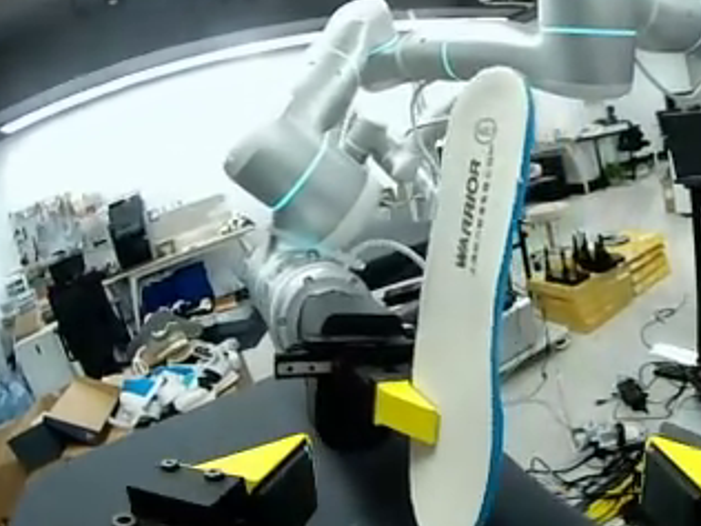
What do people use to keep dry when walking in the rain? An umbrella or raincoat
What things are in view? A robot arm, an insole, yellow-tipped grippers, cardboard boxes, yellow crates, cables and cluttered tables.
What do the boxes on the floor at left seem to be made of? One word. Cardboard
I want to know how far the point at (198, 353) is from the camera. about 5.0 feet
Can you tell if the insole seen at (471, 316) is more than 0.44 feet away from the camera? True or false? true
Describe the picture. A grey robot arm's gripper with a yellow fingertip holds up a white and blue shoe insole in a cluttered workshop.
